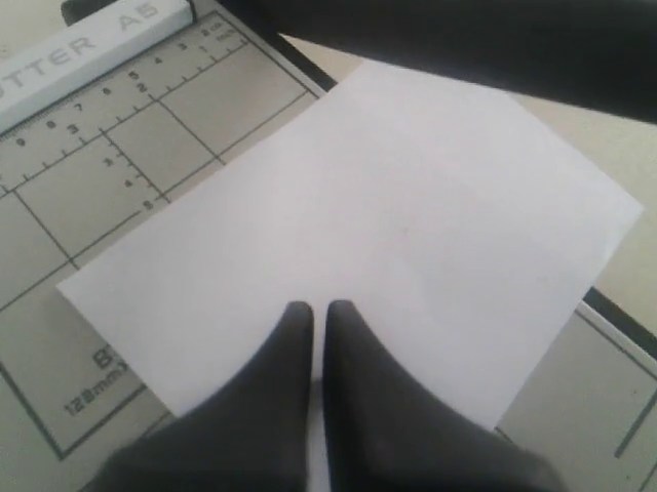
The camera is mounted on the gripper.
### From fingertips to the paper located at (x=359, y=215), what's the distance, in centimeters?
5.0 cm

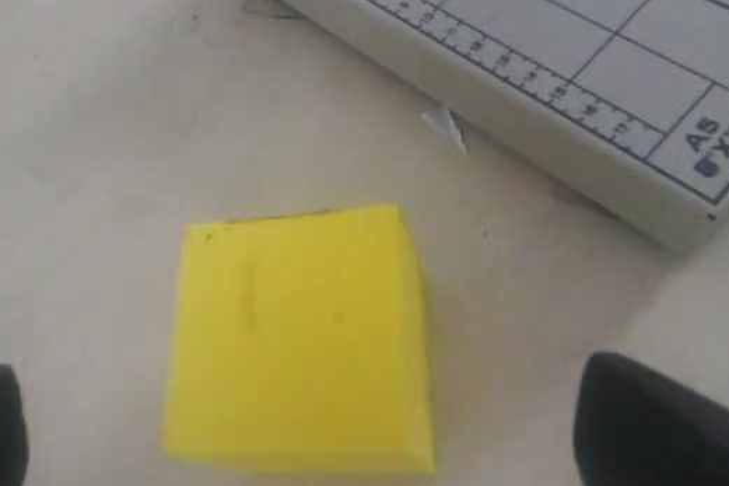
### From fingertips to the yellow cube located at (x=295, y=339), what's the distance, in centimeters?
4.7 cm

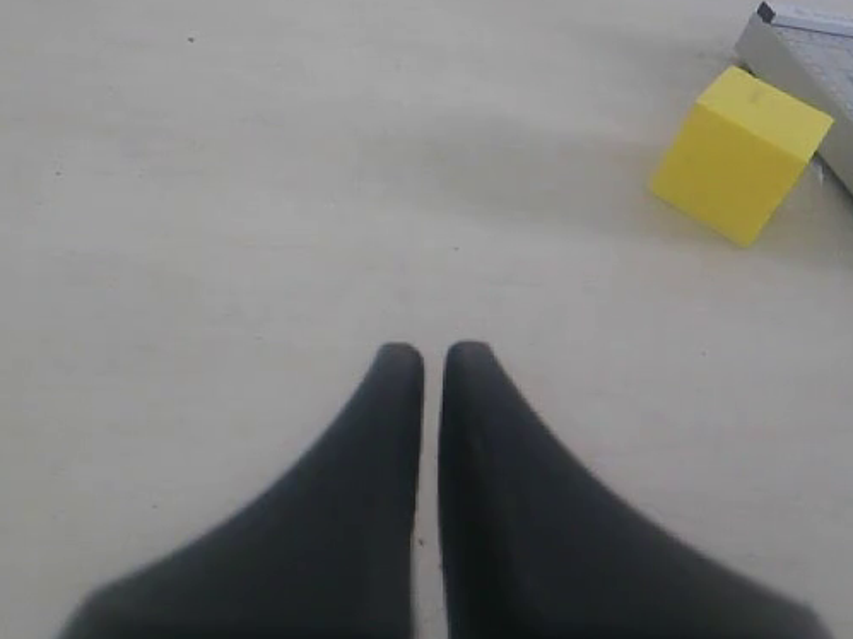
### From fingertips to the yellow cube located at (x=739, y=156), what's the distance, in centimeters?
33.3 cm

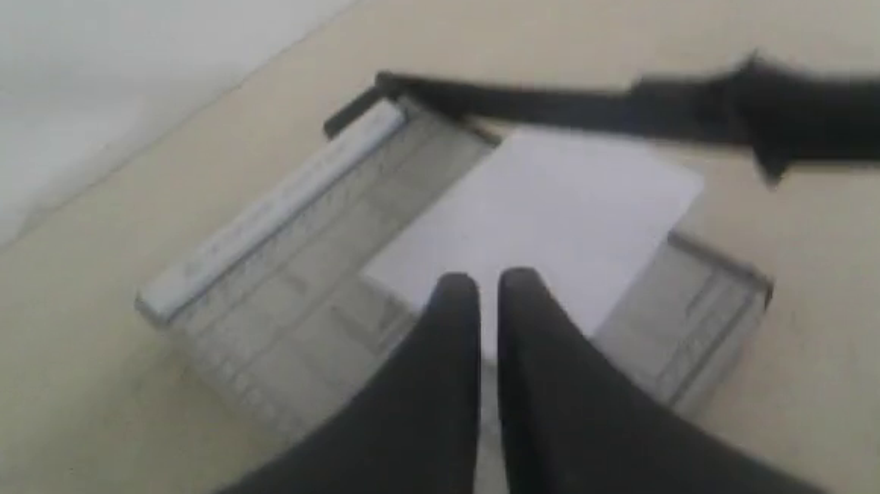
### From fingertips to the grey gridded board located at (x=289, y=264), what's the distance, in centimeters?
25.5 cm

